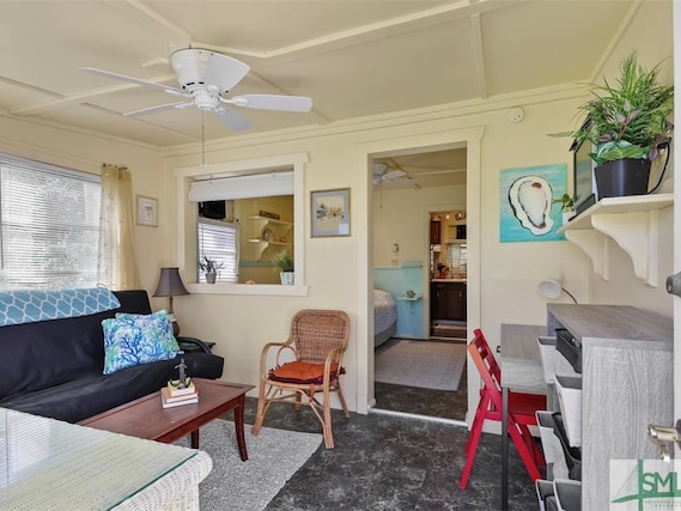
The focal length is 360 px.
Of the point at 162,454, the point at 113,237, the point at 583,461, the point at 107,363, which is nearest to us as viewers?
the point at 162,454

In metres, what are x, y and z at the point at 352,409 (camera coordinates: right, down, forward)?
(0.10, 1.30, 3.07)

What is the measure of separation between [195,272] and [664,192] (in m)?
3.86

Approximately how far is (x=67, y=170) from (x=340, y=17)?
2.67 metres

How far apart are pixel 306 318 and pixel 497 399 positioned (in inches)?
67.5

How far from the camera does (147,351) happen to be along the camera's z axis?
2742 mm

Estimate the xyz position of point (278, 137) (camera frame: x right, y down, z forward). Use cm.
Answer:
(-57, -109, 337)

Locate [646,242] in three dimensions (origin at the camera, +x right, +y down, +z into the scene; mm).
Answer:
(1142, -49, 1330)

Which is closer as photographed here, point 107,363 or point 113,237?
point 107,363

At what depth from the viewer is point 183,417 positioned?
1.91 meters

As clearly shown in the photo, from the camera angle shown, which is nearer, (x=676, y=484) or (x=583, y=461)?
(x=676, y=484)

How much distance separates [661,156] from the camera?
4.21ft

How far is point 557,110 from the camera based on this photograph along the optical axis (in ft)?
8.16

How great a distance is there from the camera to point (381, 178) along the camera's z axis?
4403 millimetres

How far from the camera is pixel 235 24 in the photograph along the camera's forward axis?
180cm

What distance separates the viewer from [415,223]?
19.9ft

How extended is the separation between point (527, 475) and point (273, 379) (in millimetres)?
1710

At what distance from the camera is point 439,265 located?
736 centimetres

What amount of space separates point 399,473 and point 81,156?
3504 millimetres

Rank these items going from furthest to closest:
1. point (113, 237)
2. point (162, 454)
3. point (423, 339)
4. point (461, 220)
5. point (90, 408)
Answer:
1. point (461, 220)
2. point (423, 339)
3. point (113, 237)
4. point (90, 408)
5. point (162, 454)

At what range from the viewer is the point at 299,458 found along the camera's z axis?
2324 mm

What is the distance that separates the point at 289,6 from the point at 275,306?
2.40 m
